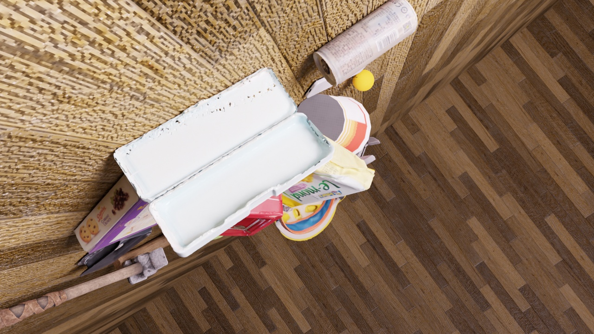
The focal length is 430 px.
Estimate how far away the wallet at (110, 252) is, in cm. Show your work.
Edges: (77, 263), (150, 232)
Physical size ≈ 13.9 cm
Size in pixels = √((150 − 77)² + (263 − 232)²) = 79 px
Depth = focal length × physical size / size in pixels = 430 × 13.9 / 79 = 75.7 cm
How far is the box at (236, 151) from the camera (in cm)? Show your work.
Edges: (151, 215), (305, 115)
Physical size ≈ 19.5 cm
Size in pixels = √((305 − 151)² + (215 − 115)²) = 184 px
Depth = focal length × physical size / size in pixels = 430 × 19.5 / 184 = 45.6 cm
